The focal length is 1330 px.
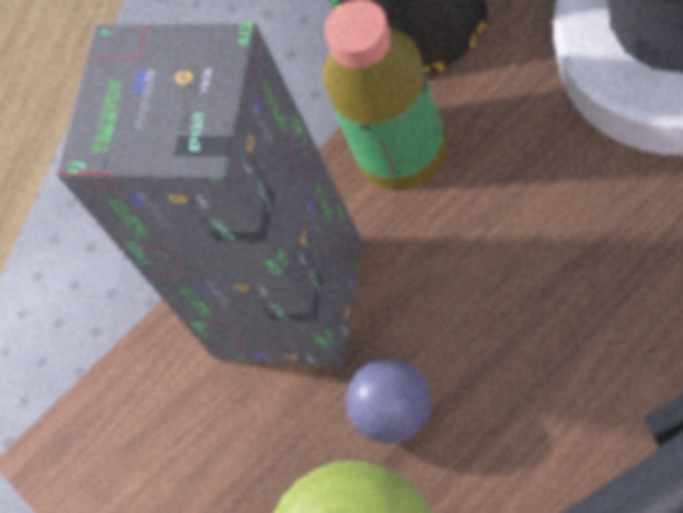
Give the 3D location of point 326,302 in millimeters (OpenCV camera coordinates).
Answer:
(-7, 23, 675)

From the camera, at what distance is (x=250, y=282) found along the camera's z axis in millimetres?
628

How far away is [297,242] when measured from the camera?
628 millimetres

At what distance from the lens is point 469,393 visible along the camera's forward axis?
0.682 metres

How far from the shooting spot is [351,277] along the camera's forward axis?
2.352 ft

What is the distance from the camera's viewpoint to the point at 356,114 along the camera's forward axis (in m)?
0.684

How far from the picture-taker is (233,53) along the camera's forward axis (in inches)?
22.29

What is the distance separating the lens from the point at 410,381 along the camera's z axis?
0.653 m

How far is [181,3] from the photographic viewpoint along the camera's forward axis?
850mm

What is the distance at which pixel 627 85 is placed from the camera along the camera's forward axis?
702mm
